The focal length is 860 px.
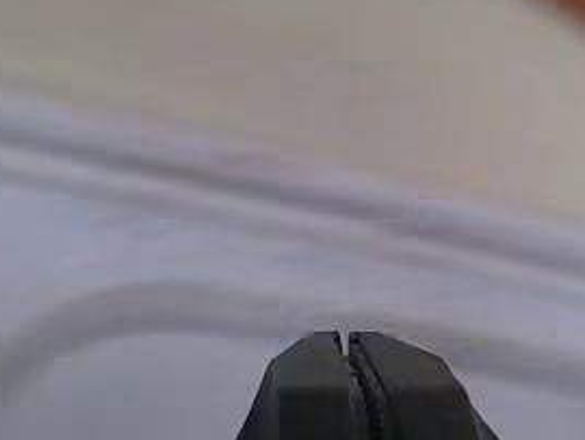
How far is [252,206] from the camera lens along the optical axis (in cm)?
13.8

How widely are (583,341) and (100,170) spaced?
89 mm

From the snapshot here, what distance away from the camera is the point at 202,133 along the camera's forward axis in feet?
0.46

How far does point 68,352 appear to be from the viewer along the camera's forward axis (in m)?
0.11

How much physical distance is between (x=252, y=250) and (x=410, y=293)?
0.03 metres

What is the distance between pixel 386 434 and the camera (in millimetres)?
70

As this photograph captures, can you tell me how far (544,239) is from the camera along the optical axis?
162mm

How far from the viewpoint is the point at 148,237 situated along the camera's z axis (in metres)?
0.12

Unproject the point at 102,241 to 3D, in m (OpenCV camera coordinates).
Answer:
(-0.027, 0.003, 0.120)

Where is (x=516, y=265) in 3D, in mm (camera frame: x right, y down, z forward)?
(40, 8, 152)

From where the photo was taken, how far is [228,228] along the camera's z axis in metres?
0.13

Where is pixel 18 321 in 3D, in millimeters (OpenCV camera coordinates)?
(-36, 14, 112)

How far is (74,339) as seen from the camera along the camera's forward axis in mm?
114

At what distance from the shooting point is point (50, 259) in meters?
0.12

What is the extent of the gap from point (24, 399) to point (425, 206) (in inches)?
3.06
